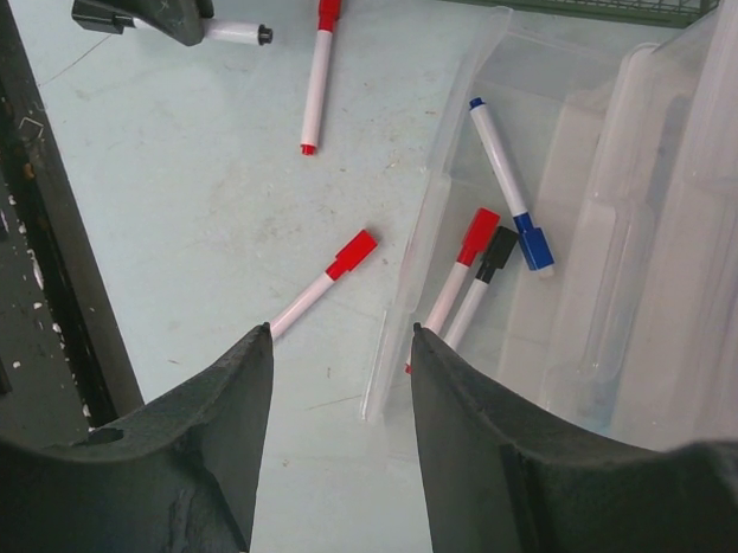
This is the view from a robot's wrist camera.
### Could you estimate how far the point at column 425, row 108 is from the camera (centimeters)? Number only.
31

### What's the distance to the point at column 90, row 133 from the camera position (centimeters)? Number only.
30

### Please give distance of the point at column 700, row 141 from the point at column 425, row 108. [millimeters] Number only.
162

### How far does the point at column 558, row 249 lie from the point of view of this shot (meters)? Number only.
0.31

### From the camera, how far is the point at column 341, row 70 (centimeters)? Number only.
30

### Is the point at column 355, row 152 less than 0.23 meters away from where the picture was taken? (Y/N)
N.

